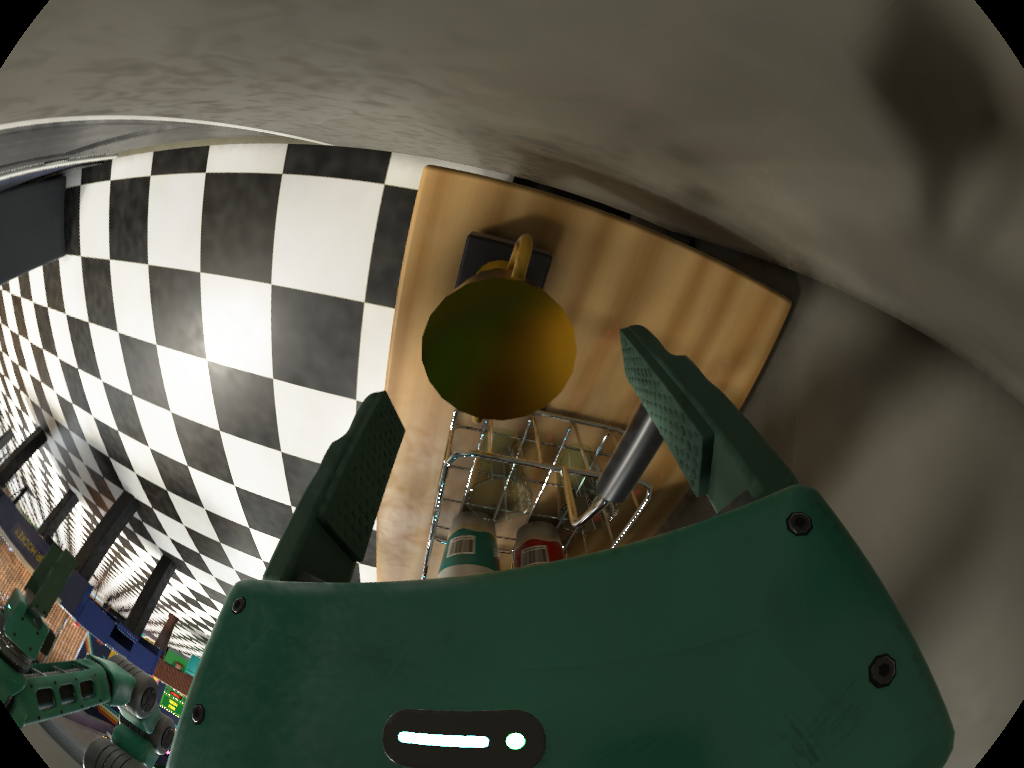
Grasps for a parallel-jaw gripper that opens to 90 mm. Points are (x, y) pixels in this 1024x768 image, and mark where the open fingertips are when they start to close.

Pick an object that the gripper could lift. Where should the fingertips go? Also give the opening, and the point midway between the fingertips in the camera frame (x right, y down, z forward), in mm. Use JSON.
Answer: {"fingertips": [[415, 331], [583, 333]], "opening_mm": 90, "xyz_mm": [-7, -28, 190]}

